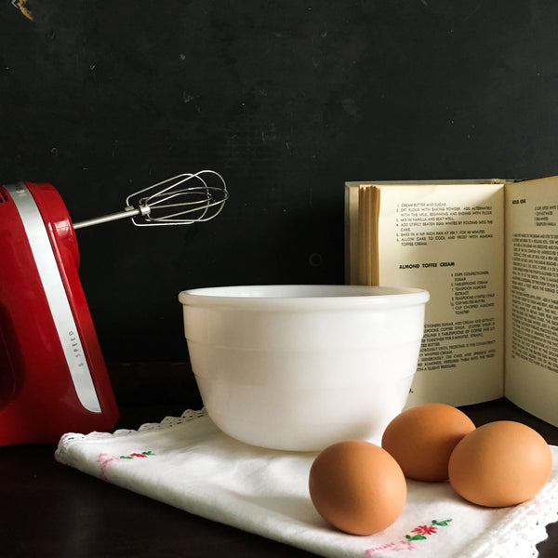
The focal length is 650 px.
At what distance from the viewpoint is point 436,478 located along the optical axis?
1.83ft

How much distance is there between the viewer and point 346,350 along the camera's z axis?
0.59m

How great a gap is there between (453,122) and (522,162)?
11 cm

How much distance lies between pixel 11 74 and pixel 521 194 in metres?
0.66

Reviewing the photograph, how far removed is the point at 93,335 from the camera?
714 mm

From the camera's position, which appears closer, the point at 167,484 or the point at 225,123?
the point at 167,484

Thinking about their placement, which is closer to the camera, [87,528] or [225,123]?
[87,528]

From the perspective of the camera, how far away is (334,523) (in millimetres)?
460

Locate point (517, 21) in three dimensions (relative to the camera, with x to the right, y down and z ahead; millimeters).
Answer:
(322, -347, 879)

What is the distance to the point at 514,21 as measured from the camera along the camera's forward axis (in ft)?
2.88

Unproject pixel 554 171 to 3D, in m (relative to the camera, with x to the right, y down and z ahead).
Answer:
(0.38, -0.15, 0.89)

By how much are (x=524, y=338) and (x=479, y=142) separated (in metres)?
0.28

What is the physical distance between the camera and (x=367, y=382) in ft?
1.99

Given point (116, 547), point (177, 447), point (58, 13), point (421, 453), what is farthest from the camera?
point (58, 13)

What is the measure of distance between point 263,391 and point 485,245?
0.36 metres

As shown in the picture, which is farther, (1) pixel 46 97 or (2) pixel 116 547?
(1) pixel 46 97

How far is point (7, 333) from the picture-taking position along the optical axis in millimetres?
688

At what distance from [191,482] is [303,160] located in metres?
0.48

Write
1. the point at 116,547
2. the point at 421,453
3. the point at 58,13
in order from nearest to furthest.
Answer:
the point at 116,547, the point at 421,453, the point at 58,13

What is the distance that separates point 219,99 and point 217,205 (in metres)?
0.14

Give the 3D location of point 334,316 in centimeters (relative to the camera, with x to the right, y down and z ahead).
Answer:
(5, 3, 59)

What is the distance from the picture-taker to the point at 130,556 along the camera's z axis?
45 centimetres

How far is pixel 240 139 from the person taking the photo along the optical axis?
0.88 m
